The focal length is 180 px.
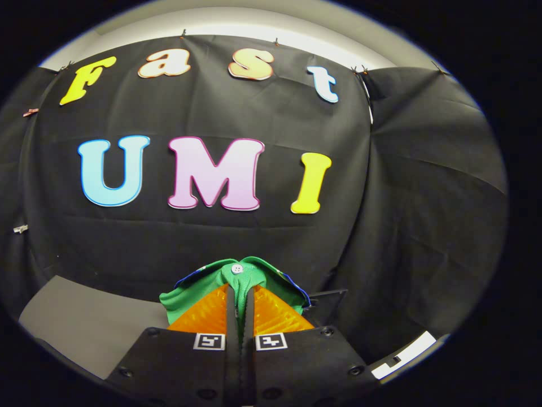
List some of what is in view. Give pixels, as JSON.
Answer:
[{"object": "green garment", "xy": [239, 274]}]

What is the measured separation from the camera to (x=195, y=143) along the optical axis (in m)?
0.61

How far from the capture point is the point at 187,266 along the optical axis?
701 millimetres

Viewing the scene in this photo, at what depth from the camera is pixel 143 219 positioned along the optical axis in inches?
23.65

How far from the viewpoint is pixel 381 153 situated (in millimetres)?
791

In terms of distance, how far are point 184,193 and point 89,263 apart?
26.64 inches

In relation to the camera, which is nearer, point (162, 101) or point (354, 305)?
point (162, 101)

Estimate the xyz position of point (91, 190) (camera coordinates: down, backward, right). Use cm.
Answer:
(-7.3, -48.0, -71.6)

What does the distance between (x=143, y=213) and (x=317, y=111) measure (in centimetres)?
89.5

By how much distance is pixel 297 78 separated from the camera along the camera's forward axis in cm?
66.3

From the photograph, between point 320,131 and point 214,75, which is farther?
point 320,131

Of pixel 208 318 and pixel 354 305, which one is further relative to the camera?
pixel 354 305

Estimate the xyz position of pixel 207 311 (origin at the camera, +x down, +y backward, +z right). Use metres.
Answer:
(0.075, -0.089, -0.036)

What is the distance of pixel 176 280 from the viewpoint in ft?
2.27

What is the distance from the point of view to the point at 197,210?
0.67 m

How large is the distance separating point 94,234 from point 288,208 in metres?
0.89

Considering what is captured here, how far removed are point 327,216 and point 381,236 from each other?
0.30 m

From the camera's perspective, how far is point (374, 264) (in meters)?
0.78
